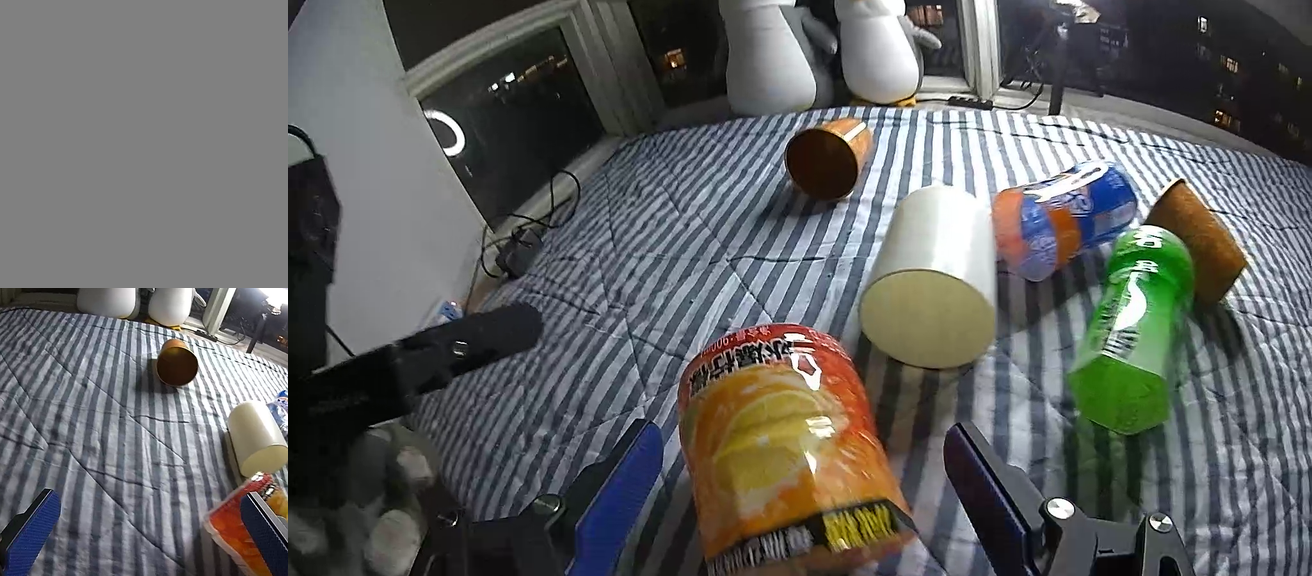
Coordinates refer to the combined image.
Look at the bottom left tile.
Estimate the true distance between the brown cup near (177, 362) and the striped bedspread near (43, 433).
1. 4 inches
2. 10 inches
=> 2
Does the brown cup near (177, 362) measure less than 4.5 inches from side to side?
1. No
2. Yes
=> 2
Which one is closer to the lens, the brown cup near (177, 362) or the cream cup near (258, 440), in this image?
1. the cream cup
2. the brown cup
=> 1
